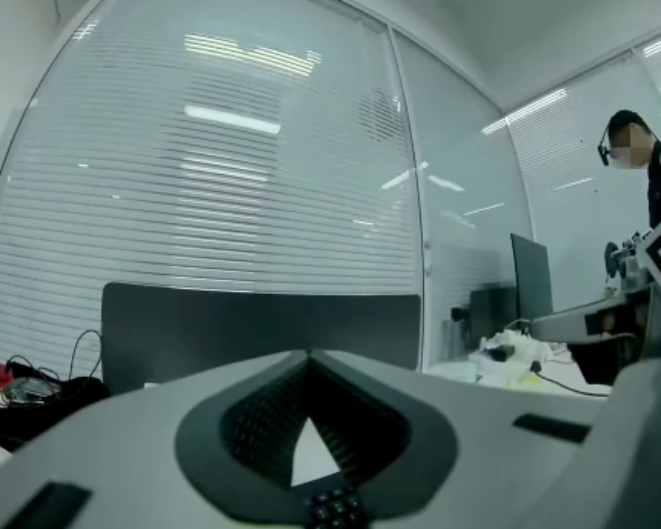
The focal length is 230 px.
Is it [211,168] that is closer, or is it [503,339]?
[211,168]

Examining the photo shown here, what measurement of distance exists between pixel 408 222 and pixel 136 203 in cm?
74.0

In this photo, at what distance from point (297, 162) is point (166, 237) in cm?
36.1

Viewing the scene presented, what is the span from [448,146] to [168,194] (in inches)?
41.93

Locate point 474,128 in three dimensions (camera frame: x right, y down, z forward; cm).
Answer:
(82.5, -73.4, 107.5)

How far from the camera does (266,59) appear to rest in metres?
0.529

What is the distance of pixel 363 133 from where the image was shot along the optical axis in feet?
2.214

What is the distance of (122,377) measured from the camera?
0.320m

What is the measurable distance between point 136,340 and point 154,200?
282 millimetres

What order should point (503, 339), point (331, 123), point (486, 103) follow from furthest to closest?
point (486, 103) > point (503, 339) > point (331, 123)

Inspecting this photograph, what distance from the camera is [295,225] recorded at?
53.8cm

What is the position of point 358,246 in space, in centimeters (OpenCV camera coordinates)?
(7.7, -4.7, 62.3)

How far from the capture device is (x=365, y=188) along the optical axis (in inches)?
25.71

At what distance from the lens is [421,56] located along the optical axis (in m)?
0.936

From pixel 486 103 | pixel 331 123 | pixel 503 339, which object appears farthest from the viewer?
pixel 486 103

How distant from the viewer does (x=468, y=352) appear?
31.09 inches

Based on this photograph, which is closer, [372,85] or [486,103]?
[372,85]

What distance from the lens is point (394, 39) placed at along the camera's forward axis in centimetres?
82.2

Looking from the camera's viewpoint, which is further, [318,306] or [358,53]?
[358,53]

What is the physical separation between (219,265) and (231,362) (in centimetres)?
20.0

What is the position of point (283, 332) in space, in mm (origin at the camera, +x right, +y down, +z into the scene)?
(-98, 147, 480)

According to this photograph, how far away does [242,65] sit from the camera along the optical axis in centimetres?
48.9

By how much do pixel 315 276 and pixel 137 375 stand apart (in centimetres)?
43.6
